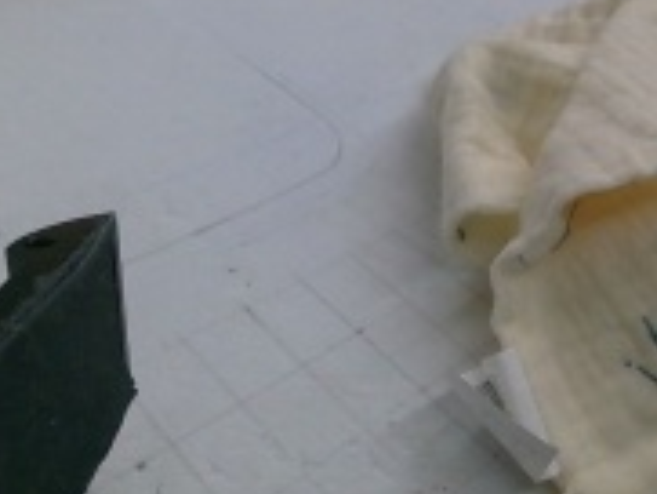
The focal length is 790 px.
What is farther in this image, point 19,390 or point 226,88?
point 226,88

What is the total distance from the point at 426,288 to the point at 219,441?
79 mm

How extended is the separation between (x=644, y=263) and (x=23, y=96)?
20.7 centimetres

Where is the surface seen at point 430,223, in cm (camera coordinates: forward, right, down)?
(25.1, 3.2, -0.8)

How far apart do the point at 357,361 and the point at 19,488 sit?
13.7 cm

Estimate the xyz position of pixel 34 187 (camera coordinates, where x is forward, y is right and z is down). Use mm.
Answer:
(236, -88, -18)

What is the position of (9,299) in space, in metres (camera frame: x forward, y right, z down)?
(0.078, -0.031, 0.005)

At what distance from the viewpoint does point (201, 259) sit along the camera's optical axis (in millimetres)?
224

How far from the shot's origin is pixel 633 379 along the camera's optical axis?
0.631 feet

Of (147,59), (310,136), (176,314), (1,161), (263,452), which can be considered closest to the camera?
(263,452)

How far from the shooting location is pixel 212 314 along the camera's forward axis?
0.21m

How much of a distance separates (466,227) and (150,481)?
0.361ft

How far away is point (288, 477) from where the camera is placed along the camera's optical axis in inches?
6.92

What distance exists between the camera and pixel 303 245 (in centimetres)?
23.4

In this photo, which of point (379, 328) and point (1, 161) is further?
point (1, 161)

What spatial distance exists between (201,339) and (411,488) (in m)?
0.06

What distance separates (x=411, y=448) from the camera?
18.6 cm

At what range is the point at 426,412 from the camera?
0.639ft

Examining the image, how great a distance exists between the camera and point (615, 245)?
0.20 m

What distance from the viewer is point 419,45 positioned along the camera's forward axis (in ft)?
1.14

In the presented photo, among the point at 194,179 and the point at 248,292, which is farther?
the point at 194,179

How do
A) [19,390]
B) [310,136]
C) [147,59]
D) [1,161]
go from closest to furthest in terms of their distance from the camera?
[19,390], [1,161], [310,136], [147,59]

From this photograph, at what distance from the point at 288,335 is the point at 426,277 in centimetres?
4.9
